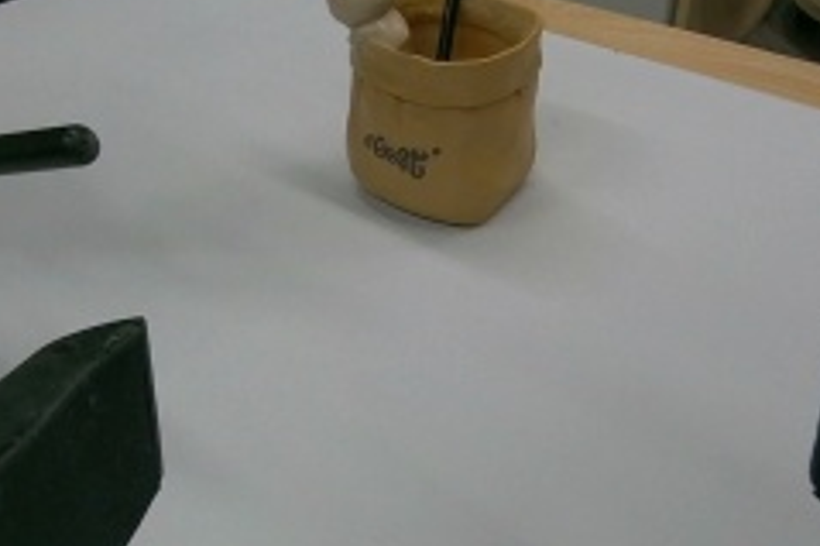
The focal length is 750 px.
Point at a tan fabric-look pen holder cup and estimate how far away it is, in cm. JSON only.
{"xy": [440, 115], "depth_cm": 28.7}
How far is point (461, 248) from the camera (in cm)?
31.6
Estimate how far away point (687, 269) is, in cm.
30.0
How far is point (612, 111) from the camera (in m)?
0.39
